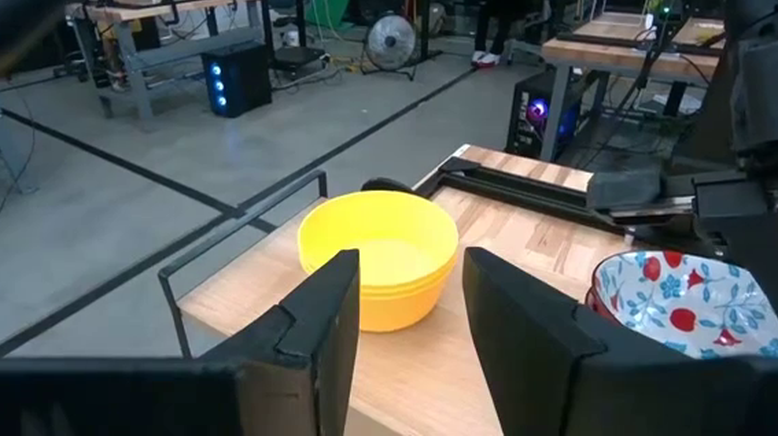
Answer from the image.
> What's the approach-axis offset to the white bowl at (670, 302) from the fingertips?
Roughly 6 in
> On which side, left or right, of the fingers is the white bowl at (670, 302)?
Right
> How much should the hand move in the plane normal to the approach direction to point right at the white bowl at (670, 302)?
Right 7 in, then down 4 in
